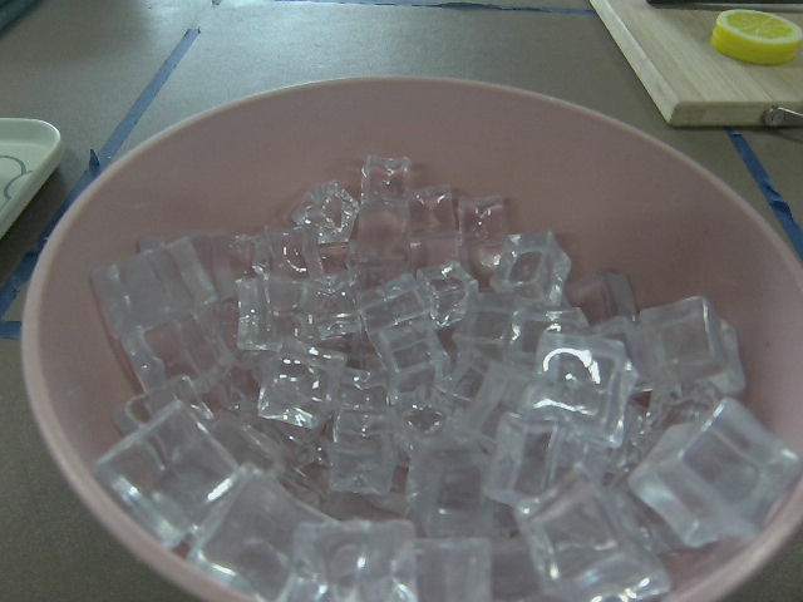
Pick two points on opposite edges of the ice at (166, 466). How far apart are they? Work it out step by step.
Real span: about 2.5 cm
Edge pixels: (133, 432), (208, 510)
Span in the image = sqrt((208 - 133)^2 + (510 - 432)^2) = 108 px
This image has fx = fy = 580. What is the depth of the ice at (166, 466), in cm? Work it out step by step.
Depth = focal length * real span / span in the image = 580 * 2.5 / 108 = 13.4 cm
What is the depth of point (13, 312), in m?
0.27
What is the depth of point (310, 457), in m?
0.18
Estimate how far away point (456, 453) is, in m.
0.17
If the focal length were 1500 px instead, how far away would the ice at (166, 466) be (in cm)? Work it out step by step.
Depth = focal length * real span / span in the image = 1500 * 2.5 / 108 = 34.7 cm
